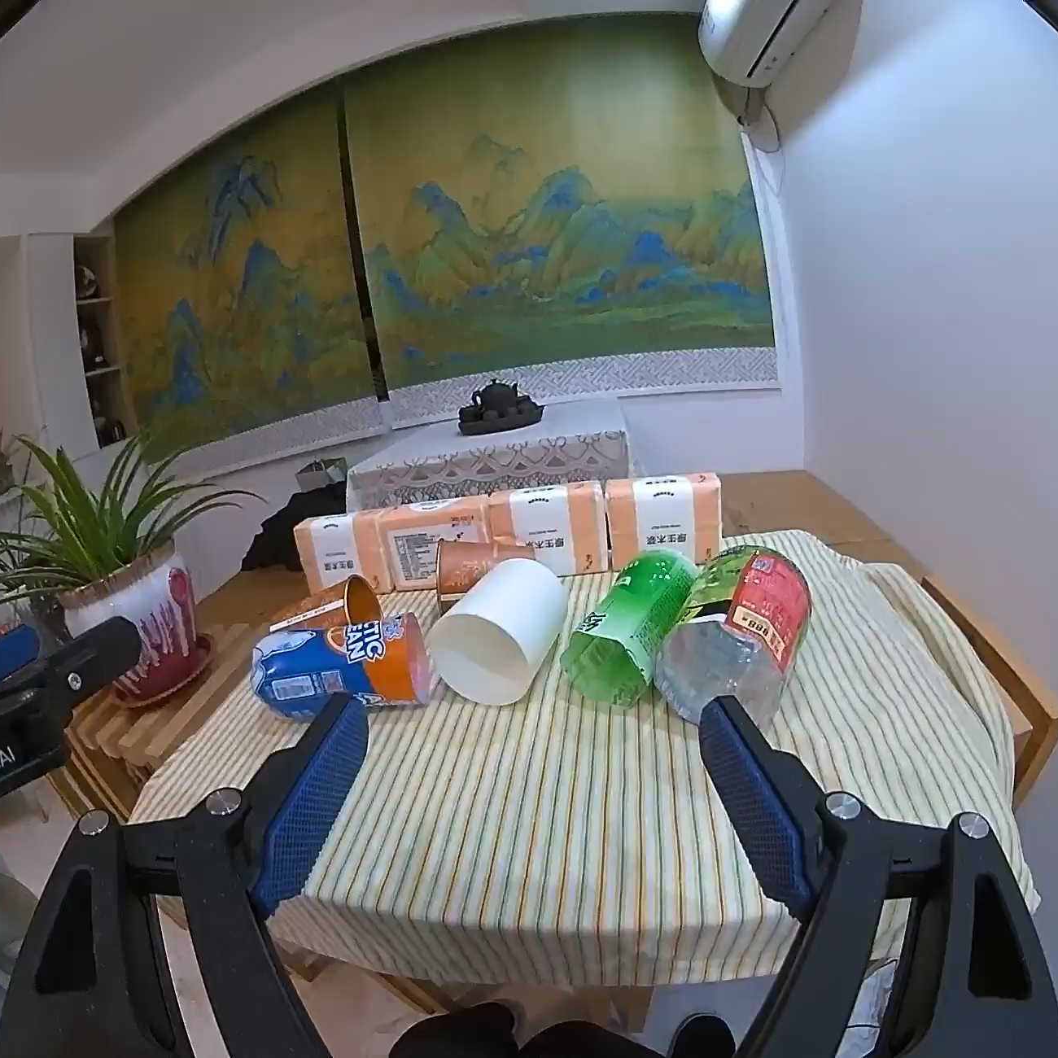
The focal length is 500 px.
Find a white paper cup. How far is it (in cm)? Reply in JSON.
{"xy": [500, 640], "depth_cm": 31.3}
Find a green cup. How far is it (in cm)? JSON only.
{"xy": [631, 627], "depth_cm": 30.7}
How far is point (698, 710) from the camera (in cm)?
28.4
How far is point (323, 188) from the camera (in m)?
1.462
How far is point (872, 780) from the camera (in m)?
0.210
